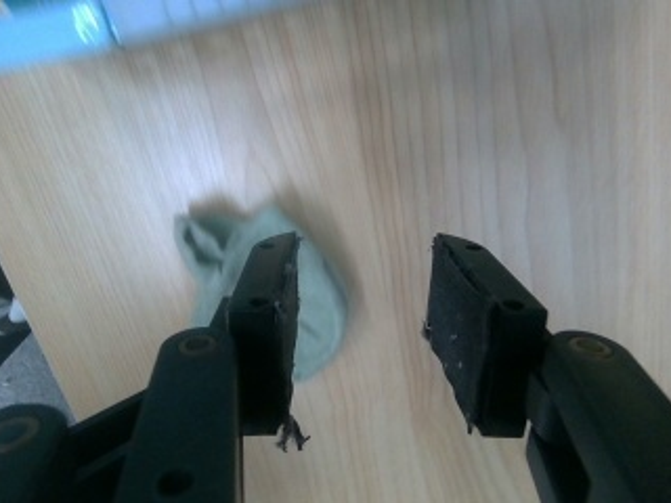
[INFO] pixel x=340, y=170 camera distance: 0.194 metres
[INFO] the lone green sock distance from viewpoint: 0.207 metres
